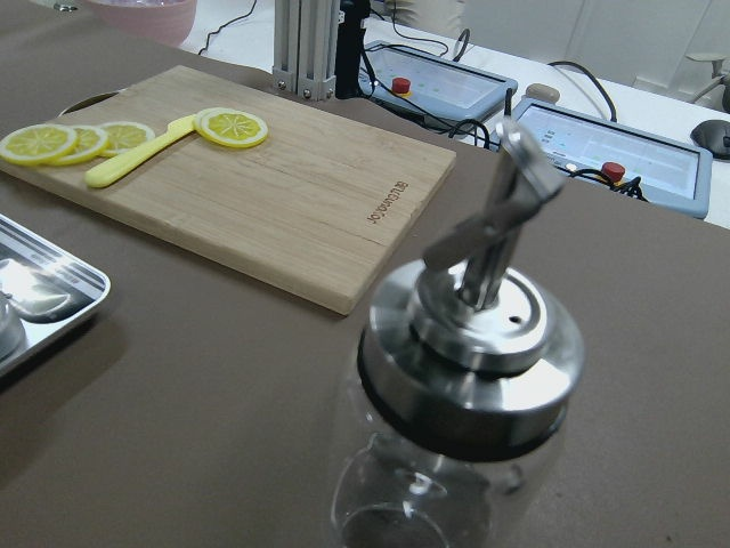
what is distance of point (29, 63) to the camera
58.3 cm
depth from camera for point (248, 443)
27.3 cm
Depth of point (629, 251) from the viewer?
44.5 cm
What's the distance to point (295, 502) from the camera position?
25.2 cm
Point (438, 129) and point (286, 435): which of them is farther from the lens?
point (438, 129)
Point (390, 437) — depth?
12.4 cm
